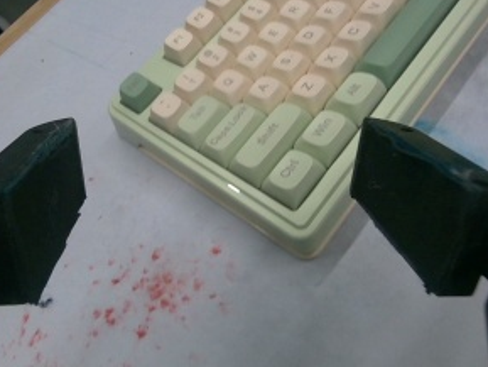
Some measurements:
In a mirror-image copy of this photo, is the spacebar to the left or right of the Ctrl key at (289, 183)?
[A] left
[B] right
[A]
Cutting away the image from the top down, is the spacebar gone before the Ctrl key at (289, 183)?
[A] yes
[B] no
[A]
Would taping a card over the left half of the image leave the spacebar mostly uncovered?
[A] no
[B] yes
[B]
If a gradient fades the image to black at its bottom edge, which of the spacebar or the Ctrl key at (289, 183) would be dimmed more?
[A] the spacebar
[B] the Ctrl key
[B]
